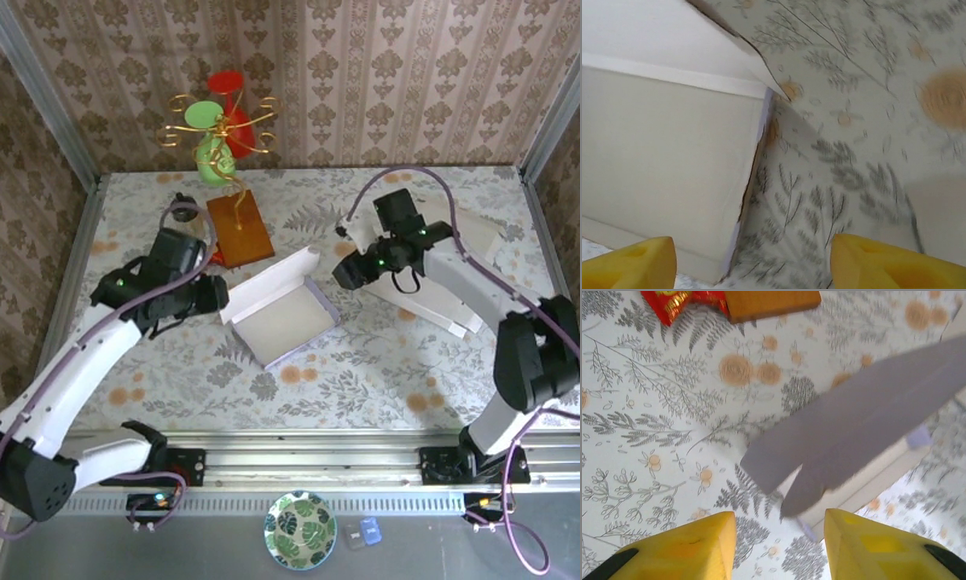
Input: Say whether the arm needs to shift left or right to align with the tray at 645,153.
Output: left
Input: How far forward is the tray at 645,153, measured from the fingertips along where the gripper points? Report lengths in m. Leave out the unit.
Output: 0.16
